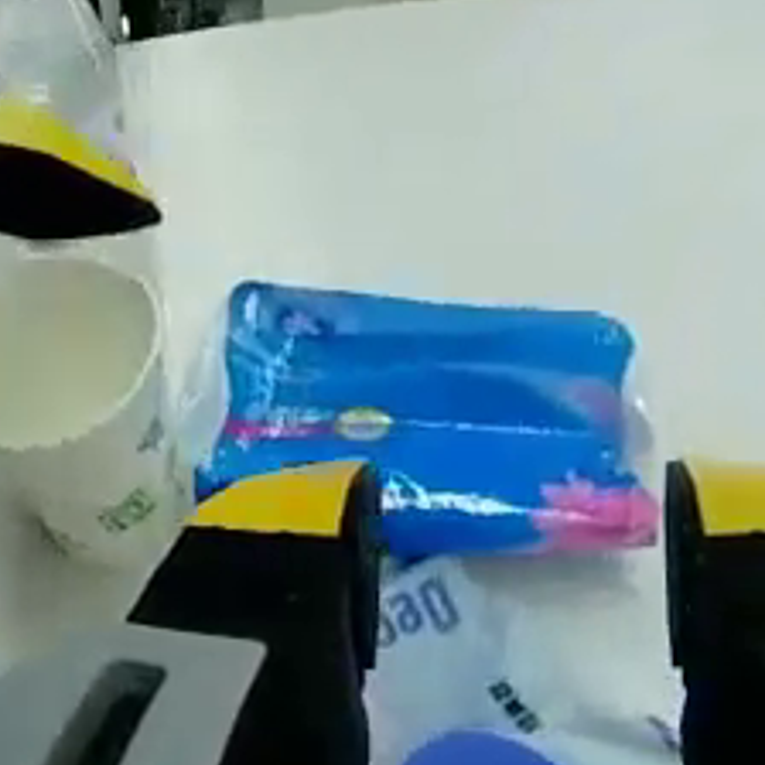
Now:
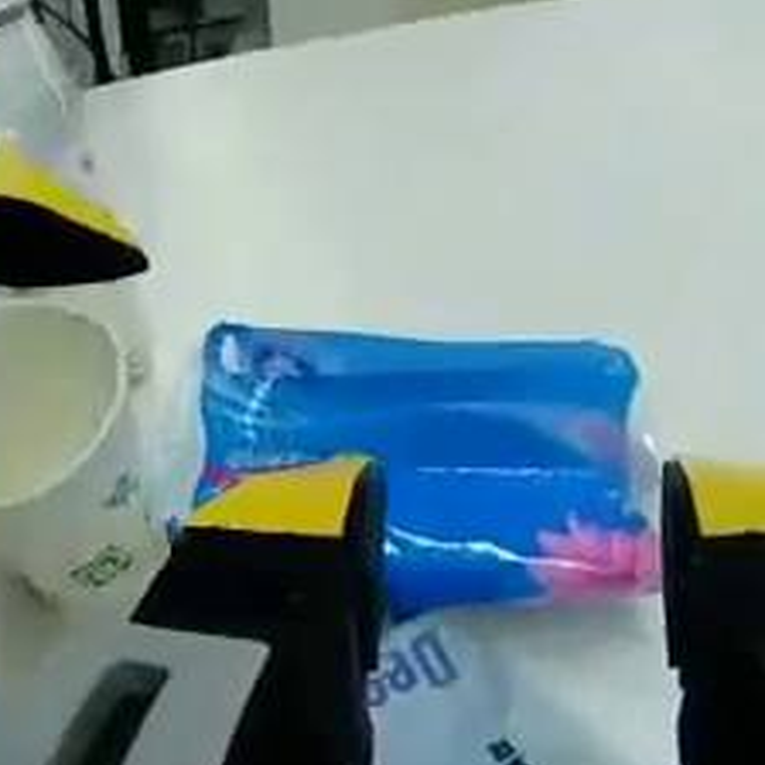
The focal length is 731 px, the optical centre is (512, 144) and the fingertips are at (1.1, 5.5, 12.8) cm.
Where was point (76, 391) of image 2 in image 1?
[116, 339]
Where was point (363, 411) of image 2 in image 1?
[377, 369]
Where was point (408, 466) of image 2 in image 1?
[414, 420]
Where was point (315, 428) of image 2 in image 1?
[331, 383]
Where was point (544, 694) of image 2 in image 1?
[541, 640]
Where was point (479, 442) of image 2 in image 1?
[482, 401]
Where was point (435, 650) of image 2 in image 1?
[440, 595]
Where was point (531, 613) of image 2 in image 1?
[529, 561]
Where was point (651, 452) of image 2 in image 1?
[643, 416]
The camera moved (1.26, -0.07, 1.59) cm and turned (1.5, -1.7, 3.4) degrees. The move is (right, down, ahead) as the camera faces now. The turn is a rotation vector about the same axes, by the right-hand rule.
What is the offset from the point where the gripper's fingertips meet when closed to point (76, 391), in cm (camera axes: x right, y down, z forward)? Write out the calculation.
In image 1: (116, 339)
Lens distortion: too large to triangulate
Estimated depth ≈ 16.0 cm
Right of the camera ≈ -11.6 cm
Down from the camera ≈ 6.5 cm
Offset = (right, down, depth) − fingertips = (-11.6, 6.5, 16.0) − (1.1, 5.5, 12.8) = (-12.7, 1.0, 3.2) cm
Between the fingers? no
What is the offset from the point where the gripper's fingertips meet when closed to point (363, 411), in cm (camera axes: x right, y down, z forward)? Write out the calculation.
In image 1: (377, 369)
Lens distortion: too large to triangulate
Estimated depth ≈ 19.1 cm
Right of the camera ≈ -4.2 cm
Down from the camera ≈ 7.5 cm
Offset = (right, down, depth) − fingertips = (-4.2, 7.5, 19.1) − (1.1, 5.5, 12.8) = (-5.3, 2.0, 6.3) cm
Between the fingers? no
